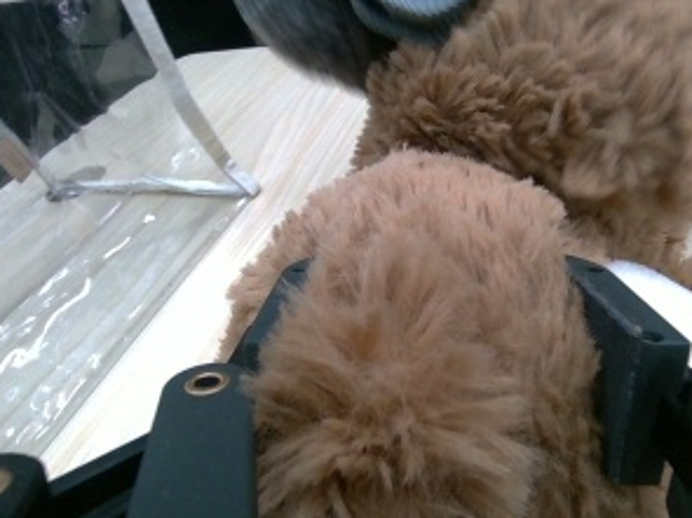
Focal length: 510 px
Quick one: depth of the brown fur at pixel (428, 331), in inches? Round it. ~3 in.
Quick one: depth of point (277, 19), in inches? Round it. ~6 in.
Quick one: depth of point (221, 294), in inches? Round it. ~11 in.
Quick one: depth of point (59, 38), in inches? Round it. ~11 in.
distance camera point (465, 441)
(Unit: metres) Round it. ~0.07 m.
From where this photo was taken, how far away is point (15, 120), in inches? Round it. ~14 in.
